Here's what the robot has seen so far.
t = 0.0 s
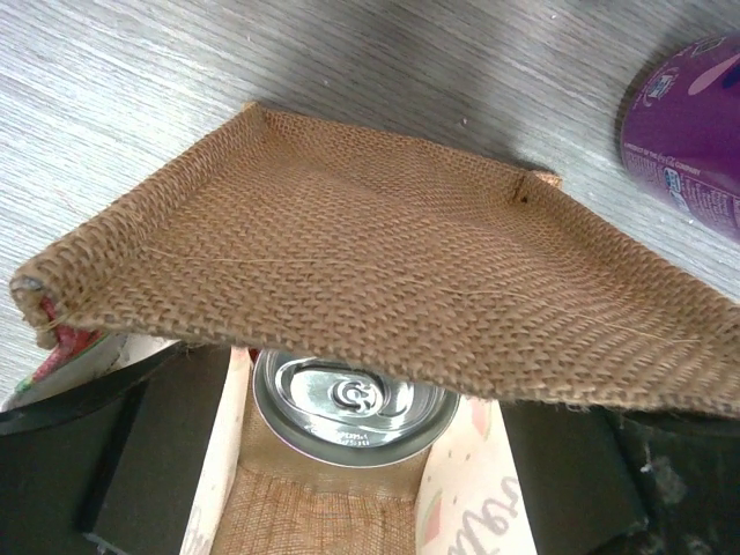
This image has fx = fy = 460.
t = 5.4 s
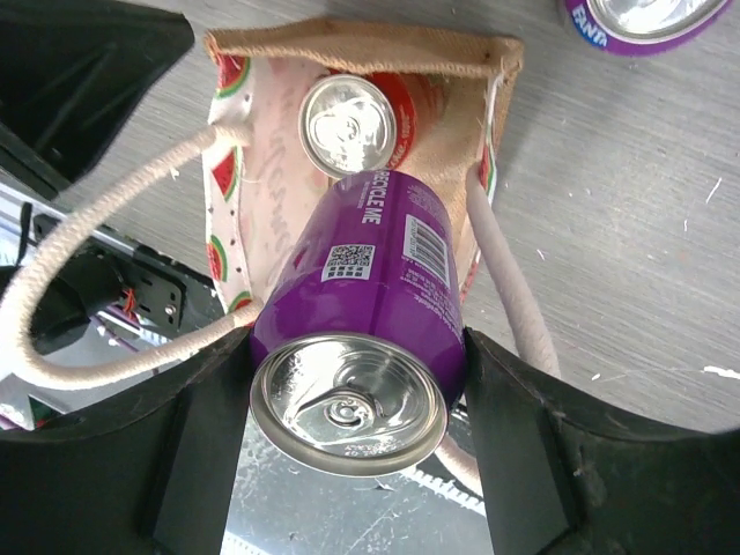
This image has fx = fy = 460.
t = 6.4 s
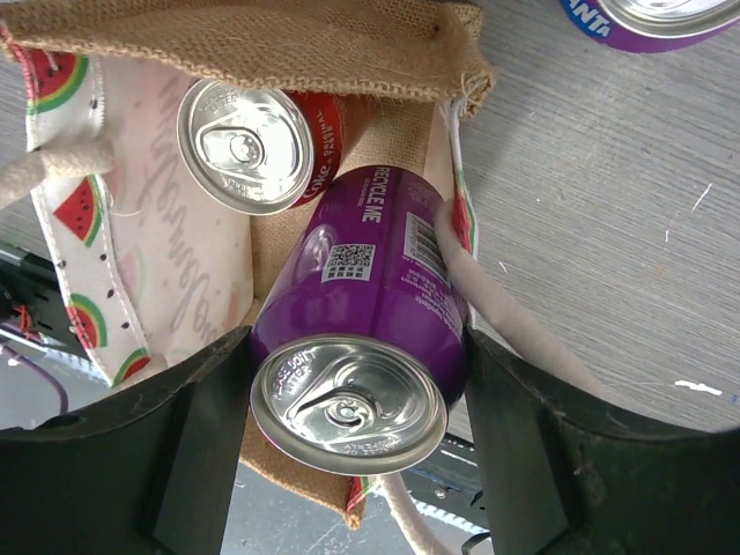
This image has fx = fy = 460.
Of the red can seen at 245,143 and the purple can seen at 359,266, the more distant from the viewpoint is the red can.
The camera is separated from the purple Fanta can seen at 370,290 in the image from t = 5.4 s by 11.6 cm.
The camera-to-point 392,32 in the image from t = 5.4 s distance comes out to 29.9 cm.
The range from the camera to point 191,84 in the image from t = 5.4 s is 37.8 cm.
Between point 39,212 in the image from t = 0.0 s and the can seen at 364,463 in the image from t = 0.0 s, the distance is 21.1 cm.
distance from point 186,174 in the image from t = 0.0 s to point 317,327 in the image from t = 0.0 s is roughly 6.3 cm
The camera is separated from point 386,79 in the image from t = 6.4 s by 11.3 cm.
